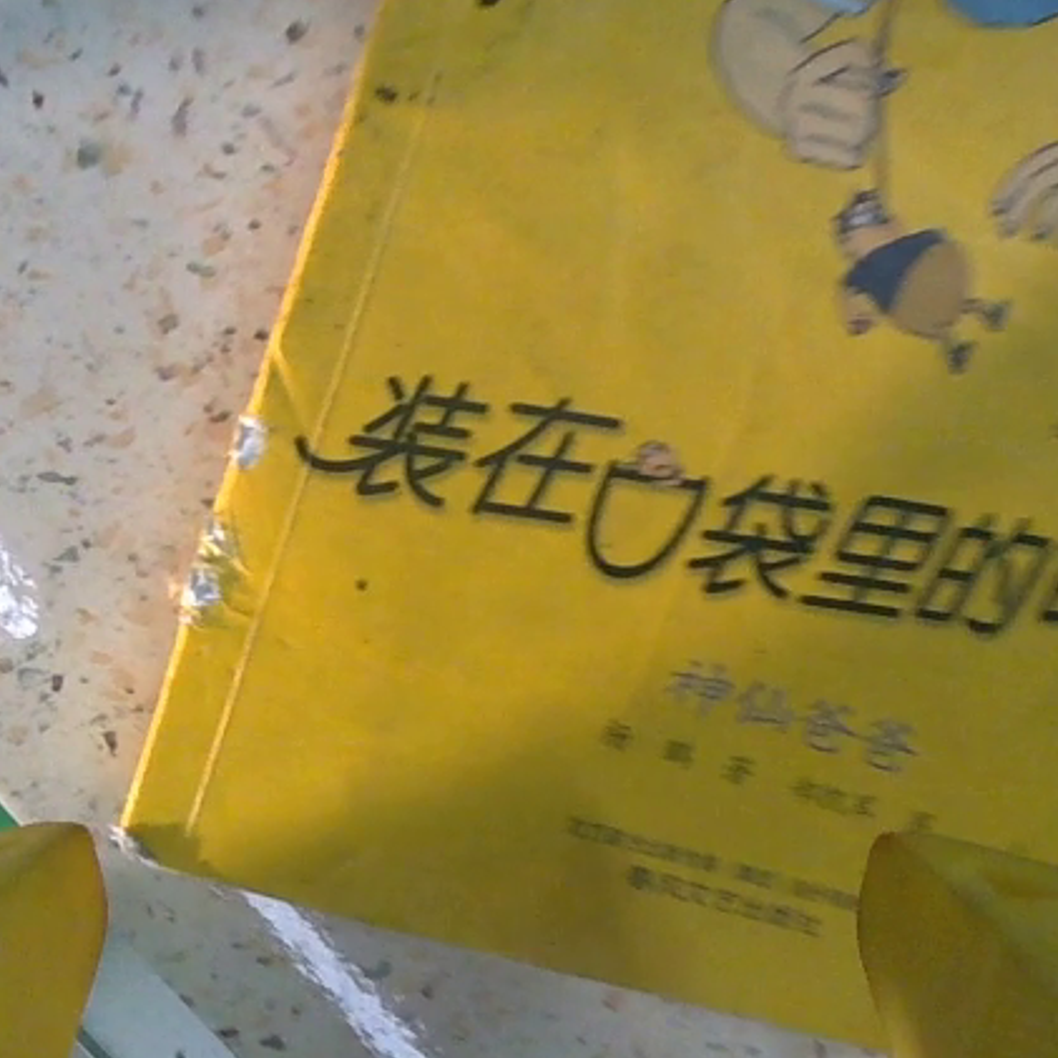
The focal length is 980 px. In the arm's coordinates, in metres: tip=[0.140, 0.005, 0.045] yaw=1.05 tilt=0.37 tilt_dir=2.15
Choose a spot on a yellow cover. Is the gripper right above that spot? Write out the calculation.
Yellow cover: at (747, 476)
Going straight down, the gripper lands at: (442, 777)
Offset right in the image ≈ 0.037 m
Offset up in the image ≈ 0.036 m
Image right, in the arm's axes = (cos(yaw), sin(yaw)) = (cos(1.05), sin(1.05)) = (0.498, 0.867)
Image up, in the arm's axes = (-sin(yaw), cos(yaw)) = (-0.867, 0.498)
Move = offset right * image right + offset up * image up = 0.037 * (0.498, 0.867) + 0.036 * (-0.867, 0.498) = (-0.013, 0.050) m
Target = tip + move = (0.140, 0.005) + (-0.013, 0.050) = (0.127, 0.055) m
Length of the move = sqrt((-0.013)^2 + 0.050^2) = 0.052 m
Lined up (within 0.02 m)? 0.052 >= 0.02, so no
